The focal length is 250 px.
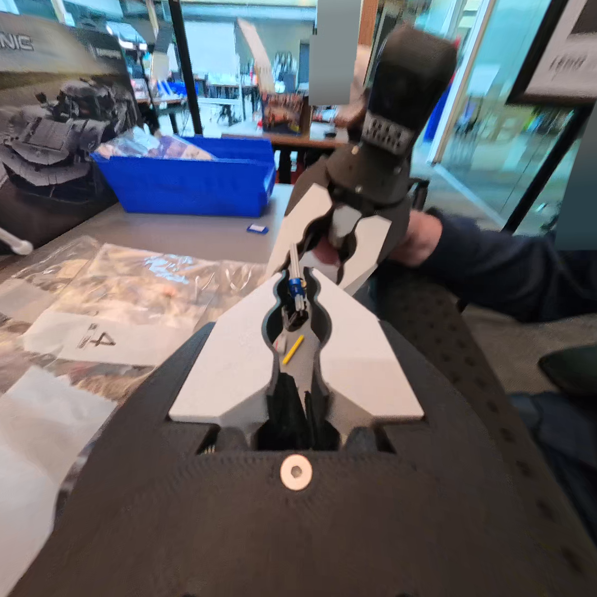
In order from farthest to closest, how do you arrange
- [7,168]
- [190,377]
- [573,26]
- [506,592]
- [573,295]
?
[573,26], [7,168], [573,295], [190,377], [506,592]

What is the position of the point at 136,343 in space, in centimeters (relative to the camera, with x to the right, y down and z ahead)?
(-13.9, 3.9, 21.5)

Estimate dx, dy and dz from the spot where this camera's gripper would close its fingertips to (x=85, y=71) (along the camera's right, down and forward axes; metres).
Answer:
(-0.366, -0.376, 0.279)

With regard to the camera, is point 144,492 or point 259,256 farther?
point 259,256

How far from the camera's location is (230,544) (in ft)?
0.133

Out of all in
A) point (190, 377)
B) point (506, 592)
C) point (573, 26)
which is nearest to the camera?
point (506, 592)

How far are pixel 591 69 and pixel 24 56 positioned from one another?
0.872 m

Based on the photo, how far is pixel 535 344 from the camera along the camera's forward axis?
122.9cm

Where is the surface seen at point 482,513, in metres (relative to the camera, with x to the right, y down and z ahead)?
(0.035, 0.040, 0.047)

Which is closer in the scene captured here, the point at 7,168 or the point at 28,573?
the point at 28,573

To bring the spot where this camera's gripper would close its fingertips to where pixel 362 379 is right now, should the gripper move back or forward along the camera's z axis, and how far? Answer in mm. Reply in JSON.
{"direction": "back", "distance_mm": 80}

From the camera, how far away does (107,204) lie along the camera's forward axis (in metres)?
0.507

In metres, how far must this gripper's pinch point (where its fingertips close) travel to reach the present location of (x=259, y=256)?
0.254

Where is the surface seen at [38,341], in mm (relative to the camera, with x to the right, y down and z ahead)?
(-207, 34, 199)

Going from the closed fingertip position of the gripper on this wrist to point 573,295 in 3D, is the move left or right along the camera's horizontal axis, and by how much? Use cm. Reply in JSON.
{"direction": "right", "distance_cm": 30.9}

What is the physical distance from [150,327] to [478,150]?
4.856m

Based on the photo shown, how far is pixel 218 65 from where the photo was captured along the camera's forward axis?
431.3cm

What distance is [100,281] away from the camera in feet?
0.861

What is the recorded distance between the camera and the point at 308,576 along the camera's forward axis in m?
0.038

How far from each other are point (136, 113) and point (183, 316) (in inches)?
22.14

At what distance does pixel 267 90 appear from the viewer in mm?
1781

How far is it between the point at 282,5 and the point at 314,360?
6.793 metres

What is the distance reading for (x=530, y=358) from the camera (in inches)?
45.82

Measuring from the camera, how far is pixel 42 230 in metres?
0.392

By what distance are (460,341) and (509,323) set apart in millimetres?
1451

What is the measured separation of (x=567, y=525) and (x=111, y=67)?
2.765 feet

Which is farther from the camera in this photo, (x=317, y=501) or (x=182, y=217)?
(x=182, y=217)
